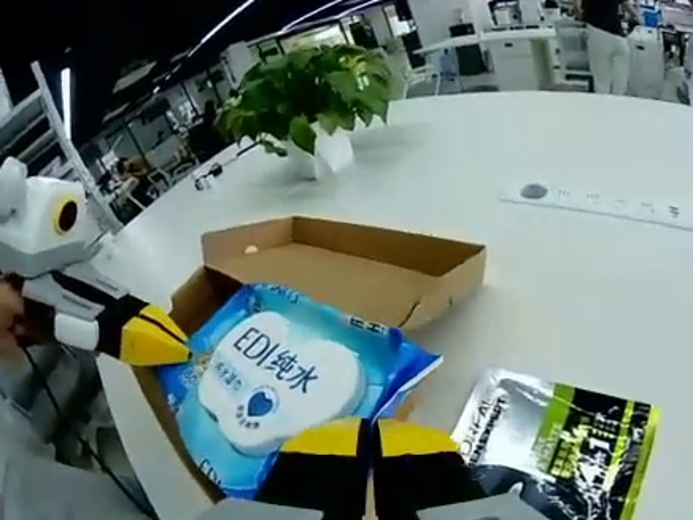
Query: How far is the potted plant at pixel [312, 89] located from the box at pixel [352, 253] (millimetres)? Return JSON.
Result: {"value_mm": 359}
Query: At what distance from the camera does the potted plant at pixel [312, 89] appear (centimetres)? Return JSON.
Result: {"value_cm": 58.0}
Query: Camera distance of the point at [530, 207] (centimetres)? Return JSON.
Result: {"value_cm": 39.3}
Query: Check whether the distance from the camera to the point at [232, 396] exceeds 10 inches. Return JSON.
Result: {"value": false}
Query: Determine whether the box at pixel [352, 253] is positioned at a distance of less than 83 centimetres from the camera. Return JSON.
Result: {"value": true}
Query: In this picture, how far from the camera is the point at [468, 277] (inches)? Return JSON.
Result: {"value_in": 10.8}
